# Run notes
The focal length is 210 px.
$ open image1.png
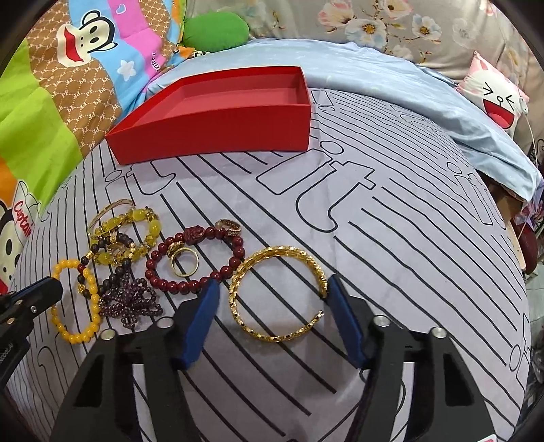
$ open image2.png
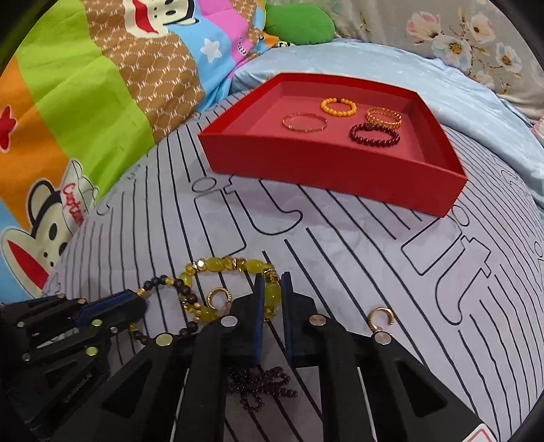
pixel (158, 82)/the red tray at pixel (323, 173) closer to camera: the red tray at pixel (323, 173)
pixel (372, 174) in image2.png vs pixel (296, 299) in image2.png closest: pixel (296, 299) in image2.png
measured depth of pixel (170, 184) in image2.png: 9 inches
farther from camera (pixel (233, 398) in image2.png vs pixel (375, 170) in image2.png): pixel (375, 170) in image2.png
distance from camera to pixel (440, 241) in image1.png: 5 inches
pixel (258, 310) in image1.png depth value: 5 inches
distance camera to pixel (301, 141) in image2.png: 6 inches
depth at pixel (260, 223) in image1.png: 6 inches
